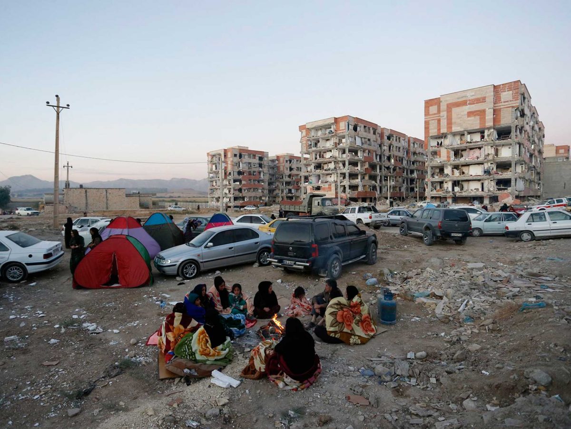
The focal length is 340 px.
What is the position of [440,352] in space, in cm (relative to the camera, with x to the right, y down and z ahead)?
(256, 227, 553)

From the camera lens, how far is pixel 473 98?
50969 mm

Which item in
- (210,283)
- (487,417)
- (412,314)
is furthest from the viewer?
(210,283)

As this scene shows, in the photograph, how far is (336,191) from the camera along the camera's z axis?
62156 millimetres

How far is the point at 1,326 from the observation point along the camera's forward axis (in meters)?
7.03

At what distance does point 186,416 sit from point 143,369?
1.63 meters

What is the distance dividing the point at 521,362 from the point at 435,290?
4.04m

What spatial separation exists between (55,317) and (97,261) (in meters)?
2.49

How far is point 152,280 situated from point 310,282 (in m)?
4.83

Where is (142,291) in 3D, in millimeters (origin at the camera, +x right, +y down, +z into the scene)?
(-4118, 2206, 9641)

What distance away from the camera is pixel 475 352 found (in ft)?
17.6

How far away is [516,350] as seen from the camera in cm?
506

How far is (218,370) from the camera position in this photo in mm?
4949

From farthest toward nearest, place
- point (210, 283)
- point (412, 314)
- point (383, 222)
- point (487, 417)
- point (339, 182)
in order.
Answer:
point (339, 182) → point (383, 222) → point (210, 283) → point (412, 314) → point (487, 417)

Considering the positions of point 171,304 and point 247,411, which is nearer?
point 247,411

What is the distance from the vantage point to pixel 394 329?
6.65m

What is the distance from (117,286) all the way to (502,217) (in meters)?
19.5

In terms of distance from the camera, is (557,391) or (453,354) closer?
(557,391)

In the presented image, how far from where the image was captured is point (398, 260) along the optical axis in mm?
12734

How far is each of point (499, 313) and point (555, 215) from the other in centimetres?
1262

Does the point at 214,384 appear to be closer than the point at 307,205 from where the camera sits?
Yes

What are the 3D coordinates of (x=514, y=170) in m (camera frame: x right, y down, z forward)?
(32.59, -6.26, 47.78)

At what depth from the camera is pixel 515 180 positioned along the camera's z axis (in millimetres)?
47812
